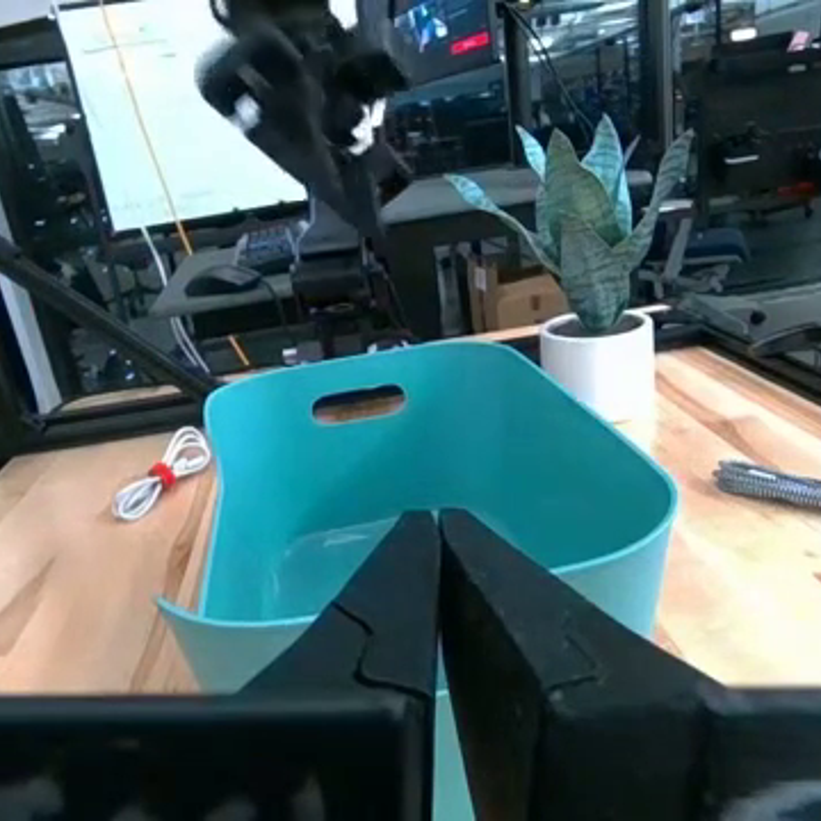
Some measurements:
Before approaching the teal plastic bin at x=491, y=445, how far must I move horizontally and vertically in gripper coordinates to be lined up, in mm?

61 mm to the right; 120 mm down

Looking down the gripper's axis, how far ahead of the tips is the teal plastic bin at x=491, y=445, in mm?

313 mm

